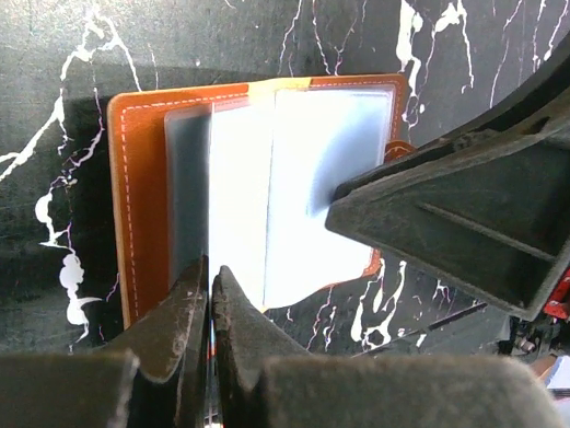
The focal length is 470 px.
3D dist point (337,242) to point (304,104):
7.0 cm
point (252,230) depth from viewpoint:
19.0 cm
point (528,171) z distance from camera:
17.0 cm
